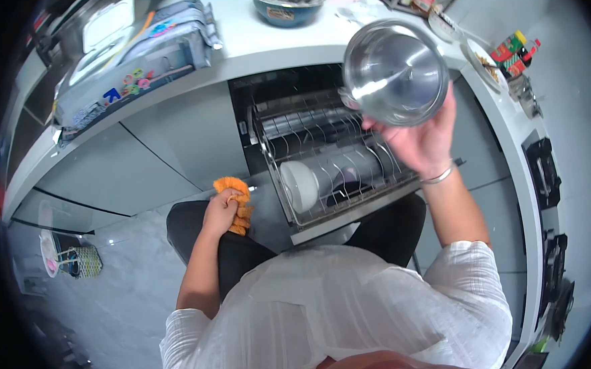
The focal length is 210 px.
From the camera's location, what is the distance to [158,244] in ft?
3.05

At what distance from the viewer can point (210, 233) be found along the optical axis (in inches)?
16.54

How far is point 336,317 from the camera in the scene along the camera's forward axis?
0.21m

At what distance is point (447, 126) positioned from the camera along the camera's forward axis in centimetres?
17.9

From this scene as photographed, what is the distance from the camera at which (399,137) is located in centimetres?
24.7

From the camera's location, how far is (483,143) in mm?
451

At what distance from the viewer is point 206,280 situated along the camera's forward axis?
1.197 ft

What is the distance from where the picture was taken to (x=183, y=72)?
195 millimetres

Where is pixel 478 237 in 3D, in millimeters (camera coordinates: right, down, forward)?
(312, 95, 241)

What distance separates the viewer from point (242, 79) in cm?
32.9

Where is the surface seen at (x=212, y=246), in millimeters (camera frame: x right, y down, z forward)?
(-183, 136, 411)
